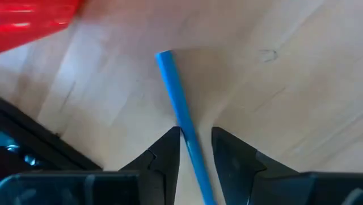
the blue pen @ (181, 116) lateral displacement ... Left by 1.1 centimetres.
